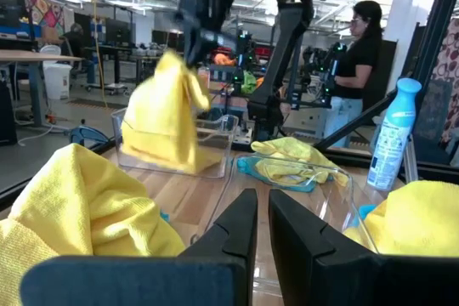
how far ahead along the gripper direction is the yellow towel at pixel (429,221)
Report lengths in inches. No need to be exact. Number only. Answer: 6
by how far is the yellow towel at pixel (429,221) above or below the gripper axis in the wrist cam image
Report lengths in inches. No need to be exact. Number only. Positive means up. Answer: -4
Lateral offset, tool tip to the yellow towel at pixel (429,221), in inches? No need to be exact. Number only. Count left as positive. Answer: -7
